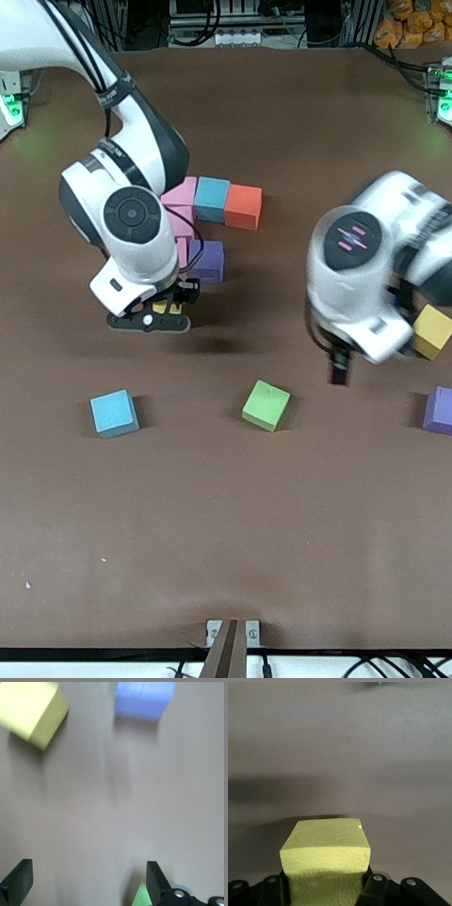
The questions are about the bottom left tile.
fingers to the purple block located at (145, 696) forward along the tool axis = 6.3 centimeters
claw alignment to the yellow block located at (26, 710) = left by 7.4 centimeters, up by 15.4 centimeters
Wrist camera up/down from the gripper axis toward the purple block located at (145, 696) = up
jaw tips to the yellow block located at (26, 710) forward along the tool axis = 6.4 centimeters
